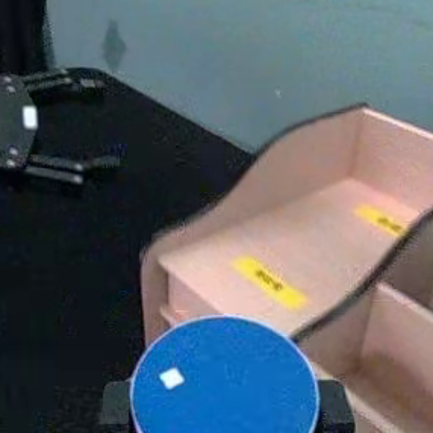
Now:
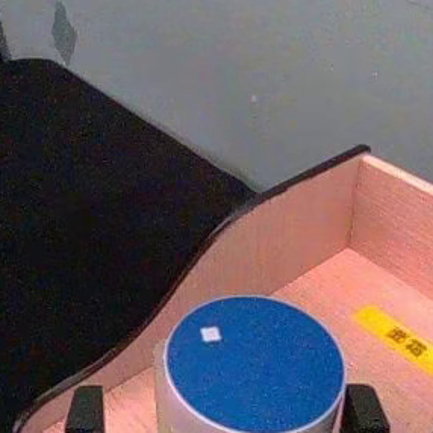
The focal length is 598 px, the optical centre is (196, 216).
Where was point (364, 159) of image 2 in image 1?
[363, 111]
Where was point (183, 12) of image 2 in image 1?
[224, 27]
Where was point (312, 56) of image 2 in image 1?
[325, 58]
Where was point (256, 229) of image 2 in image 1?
[294, 146]
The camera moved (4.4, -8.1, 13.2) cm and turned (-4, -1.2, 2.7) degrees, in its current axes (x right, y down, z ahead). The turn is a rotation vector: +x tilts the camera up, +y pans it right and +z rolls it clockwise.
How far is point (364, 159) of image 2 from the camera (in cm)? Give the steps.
Match in image 1: (363, 111)
Lens distortion: small
With the camera's turn undone = (363, 111) rotated by (4, 1.2, -2.7) degrees = (373, 58)
Shift in y = 58 - 159 = -101 px
Pixels from centre = 58 - 216 = -158 px
Depth = (focal length * move down - pixels from centre * move ahead) / shift = (598 * (-8.1) - (-158) * 13.2) / (-101) = (-4843.8 - (-2085.6)) / (-101) = -2758.2 / (-101) = 27.3 cm
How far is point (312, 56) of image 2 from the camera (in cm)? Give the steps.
Match in image 1: (325, 58)
Lens distortion: small
With the camera's turn undone = (325, 58) rotated by (4, 1.2, -2.7) degrees = (332, 5)
Shift in y = 5 - 56 = -51 px
Pixels from centre = 5 - 216 = -211 px
Depth = (focal length * move down - pixels from centre * move ahead) / shift = (598 * (-8.1) - (-211) * 13.2) / (-51) = (-4843.8 - (-2785.2)) / (-51) = -2058.6 / (-51) = 40.4 cm
